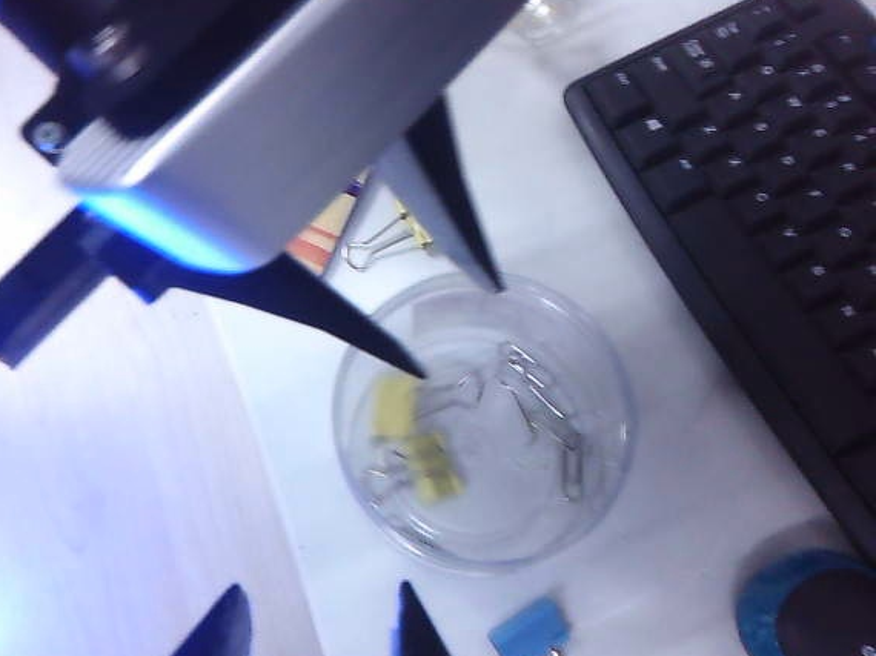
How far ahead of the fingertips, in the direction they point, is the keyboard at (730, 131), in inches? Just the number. 9.8
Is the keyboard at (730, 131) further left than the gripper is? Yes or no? No
